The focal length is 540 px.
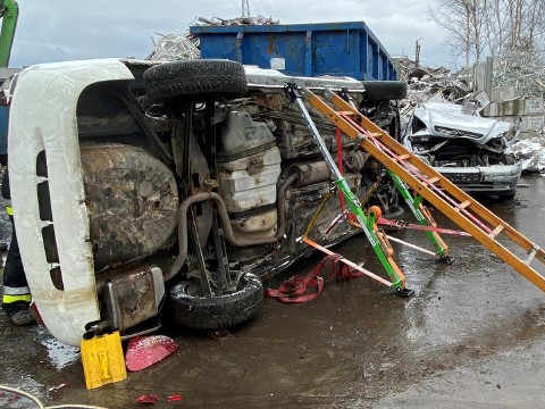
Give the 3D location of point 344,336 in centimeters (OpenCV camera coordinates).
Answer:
(44, 81, 330)

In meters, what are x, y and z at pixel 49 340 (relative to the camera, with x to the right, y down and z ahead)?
(-1.42, 0.86, 3.42)

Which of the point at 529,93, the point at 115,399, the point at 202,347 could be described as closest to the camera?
the point at 115,399

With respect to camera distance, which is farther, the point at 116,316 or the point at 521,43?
the point at 521,43

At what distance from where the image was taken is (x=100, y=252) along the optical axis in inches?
116

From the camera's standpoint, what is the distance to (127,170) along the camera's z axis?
9.86 feet

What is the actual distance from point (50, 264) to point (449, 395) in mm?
2107

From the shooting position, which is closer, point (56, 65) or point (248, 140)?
point (56, 65)

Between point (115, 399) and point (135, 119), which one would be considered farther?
point (135, 119)

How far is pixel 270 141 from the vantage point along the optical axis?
4.02 m

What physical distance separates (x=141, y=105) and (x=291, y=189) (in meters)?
1.50

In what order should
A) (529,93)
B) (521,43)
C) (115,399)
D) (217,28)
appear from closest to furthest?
(115,399) < (217,28) < (529,93) < (521,43)

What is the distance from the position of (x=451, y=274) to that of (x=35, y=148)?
3.29 meters

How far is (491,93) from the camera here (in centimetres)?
1580

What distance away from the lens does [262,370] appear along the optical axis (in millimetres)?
2910

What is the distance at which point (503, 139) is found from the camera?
8.06 m

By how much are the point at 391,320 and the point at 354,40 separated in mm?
5138

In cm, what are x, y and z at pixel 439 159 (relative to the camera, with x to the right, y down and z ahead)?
(244, -65, 793)

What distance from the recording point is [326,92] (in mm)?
4517

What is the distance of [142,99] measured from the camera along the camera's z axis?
131 inches

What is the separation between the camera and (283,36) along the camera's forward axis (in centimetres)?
782

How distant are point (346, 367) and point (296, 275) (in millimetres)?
1689

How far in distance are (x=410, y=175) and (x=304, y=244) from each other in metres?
1.18
